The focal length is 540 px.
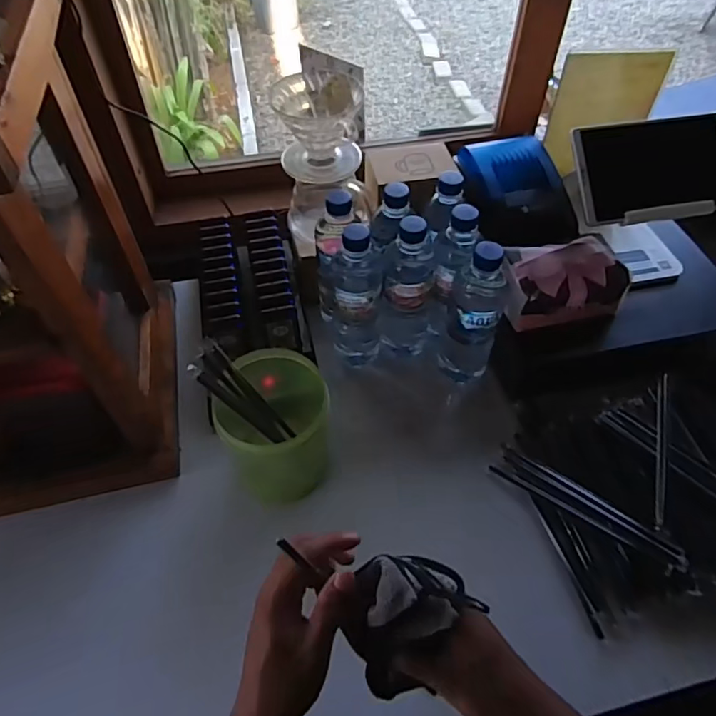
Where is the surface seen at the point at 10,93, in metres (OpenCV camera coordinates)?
(-0.228, -0.174, 0.334)

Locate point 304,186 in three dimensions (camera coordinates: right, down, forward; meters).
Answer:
(-0.075, -0.239, 0.718)

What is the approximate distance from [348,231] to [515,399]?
0.310 meters

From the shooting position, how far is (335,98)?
658 millimetres

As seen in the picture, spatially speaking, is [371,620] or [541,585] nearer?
[371,620]

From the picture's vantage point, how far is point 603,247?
0.648m

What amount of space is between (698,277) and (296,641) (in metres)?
0.647

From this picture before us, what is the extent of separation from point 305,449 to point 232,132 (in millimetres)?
2334

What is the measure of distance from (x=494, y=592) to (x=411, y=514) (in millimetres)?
116

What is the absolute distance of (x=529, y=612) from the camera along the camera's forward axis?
0.587 meters

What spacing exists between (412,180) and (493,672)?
53.7cm

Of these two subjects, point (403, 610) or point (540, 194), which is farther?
point (540, 194)

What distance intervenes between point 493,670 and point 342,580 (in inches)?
5.14

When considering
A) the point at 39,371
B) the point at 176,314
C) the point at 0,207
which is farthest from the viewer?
the point at 176,314

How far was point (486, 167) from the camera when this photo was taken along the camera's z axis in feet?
2.305

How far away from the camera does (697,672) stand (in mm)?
538

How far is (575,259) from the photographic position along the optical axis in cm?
63.5

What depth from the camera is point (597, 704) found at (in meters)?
0.539

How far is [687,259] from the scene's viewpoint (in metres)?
0.715

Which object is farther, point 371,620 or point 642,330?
point 642,330

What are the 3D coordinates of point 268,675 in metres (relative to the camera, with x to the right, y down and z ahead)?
(-0.063, 0.219, 0.403)

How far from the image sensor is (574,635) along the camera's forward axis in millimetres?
566

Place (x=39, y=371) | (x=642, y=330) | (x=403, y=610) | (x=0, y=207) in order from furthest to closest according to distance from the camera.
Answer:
(x=642, y=330), (x=39, y=371), (x=403, y=610), (x=0, y=207)
